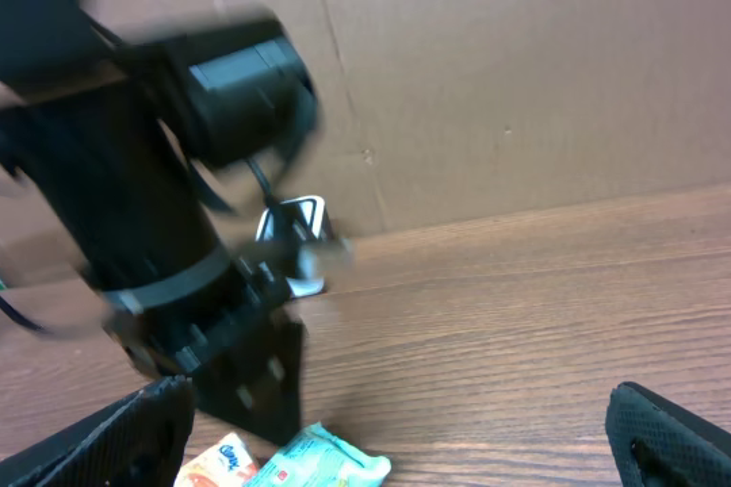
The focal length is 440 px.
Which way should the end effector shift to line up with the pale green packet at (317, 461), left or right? left
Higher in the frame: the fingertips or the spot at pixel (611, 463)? the fingertips
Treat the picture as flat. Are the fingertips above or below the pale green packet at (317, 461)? above
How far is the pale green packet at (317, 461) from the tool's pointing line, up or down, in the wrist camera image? down: 17.3 centimetres
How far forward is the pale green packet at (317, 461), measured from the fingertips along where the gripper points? 12.4 centimetres
